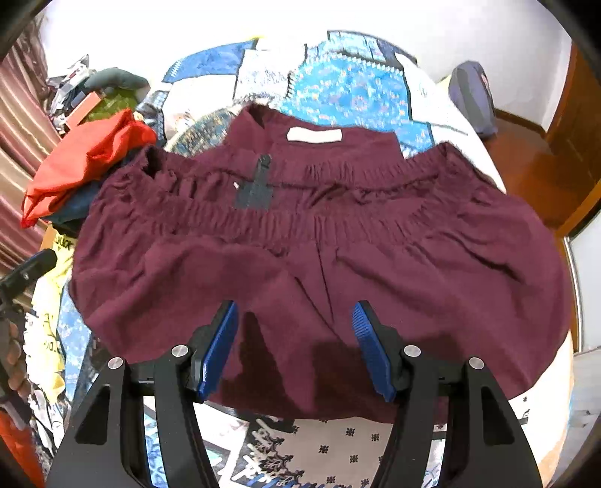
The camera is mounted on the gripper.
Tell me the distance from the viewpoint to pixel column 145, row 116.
40.6 cm
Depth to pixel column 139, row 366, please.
6.2 cm
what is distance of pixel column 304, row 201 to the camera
19.0 cm
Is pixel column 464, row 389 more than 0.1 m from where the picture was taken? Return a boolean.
False
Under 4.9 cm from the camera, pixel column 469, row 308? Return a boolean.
False
